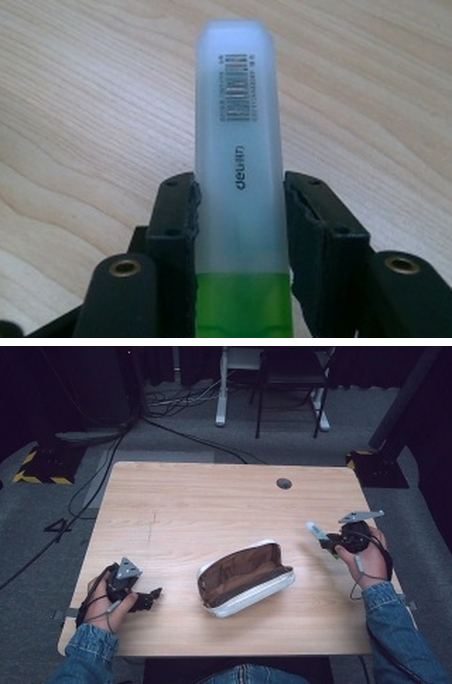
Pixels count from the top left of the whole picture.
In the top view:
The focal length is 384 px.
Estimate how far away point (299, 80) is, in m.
0.192
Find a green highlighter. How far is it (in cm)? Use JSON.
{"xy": [239, 194], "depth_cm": 9.0}
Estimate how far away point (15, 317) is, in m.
0.144
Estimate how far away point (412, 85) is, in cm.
19.1
